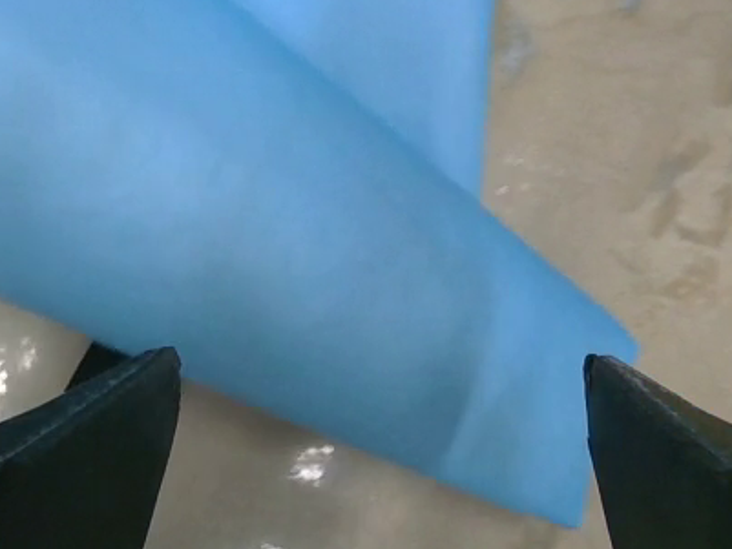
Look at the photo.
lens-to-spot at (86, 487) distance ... 4.3 in
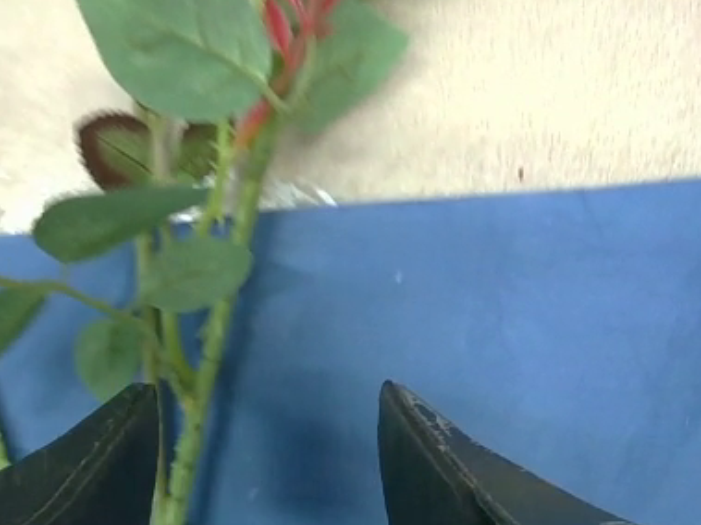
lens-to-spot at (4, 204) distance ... 7.9 in
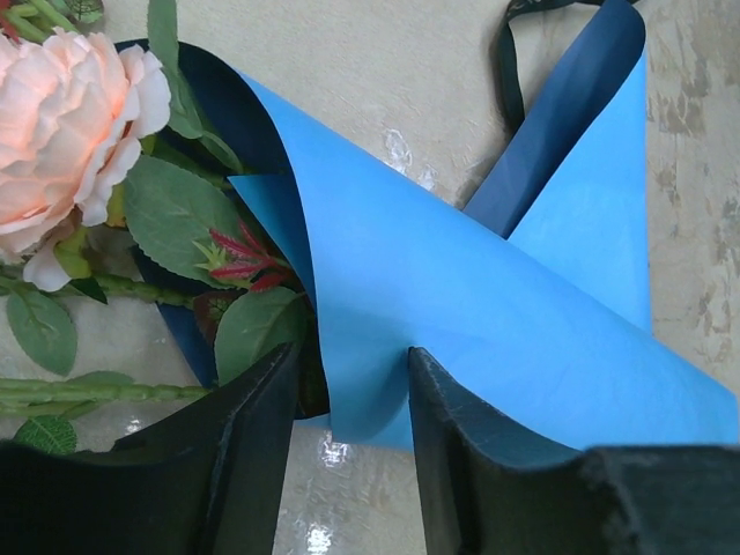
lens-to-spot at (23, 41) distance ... 4.4 in
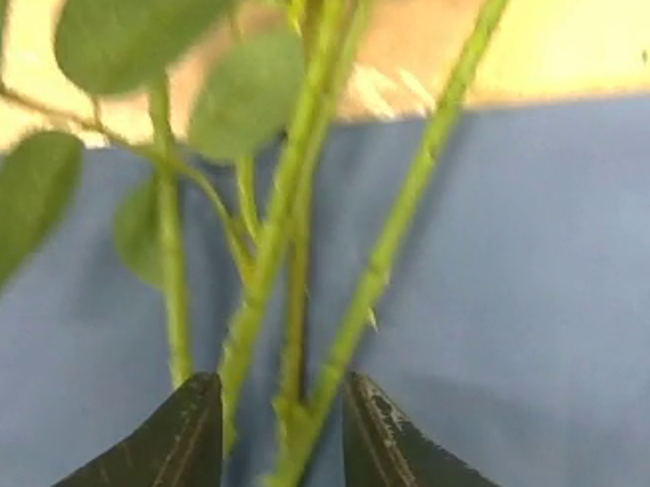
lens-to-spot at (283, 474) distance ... 7.1 in
